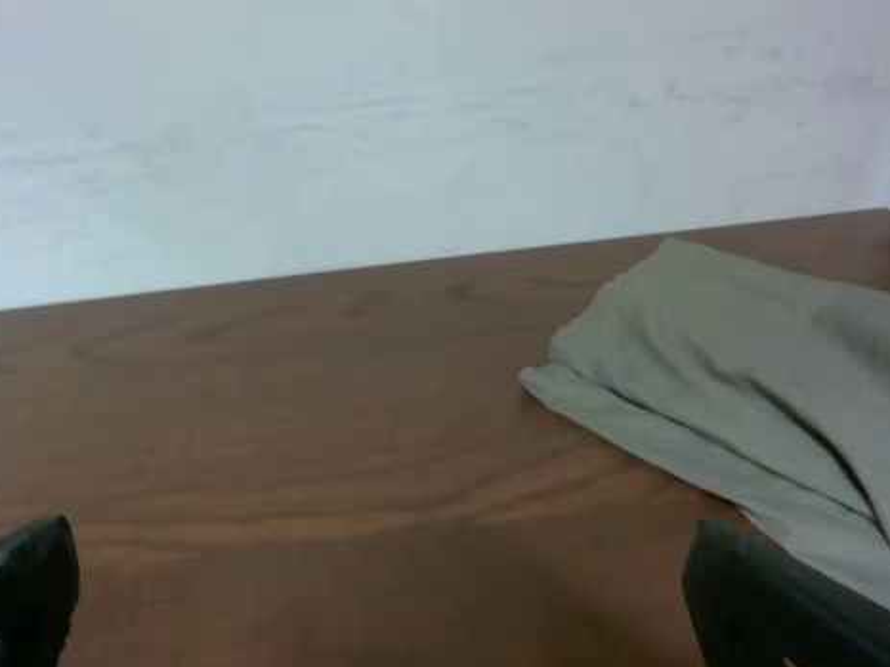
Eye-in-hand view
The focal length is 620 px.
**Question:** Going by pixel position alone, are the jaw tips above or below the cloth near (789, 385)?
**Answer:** Below.

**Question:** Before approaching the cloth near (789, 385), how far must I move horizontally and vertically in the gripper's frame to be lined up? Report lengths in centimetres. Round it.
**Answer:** Right: 24 centimeters and down: 11 centimeters.

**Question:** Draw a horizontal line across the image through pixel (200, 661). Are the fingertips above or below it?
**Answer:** Above.

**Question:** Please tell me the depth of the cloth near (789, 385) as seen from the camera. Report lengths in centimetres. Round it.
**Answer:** 37 centimeters.

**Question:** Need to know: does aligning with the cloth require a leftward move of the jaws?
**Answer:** No.

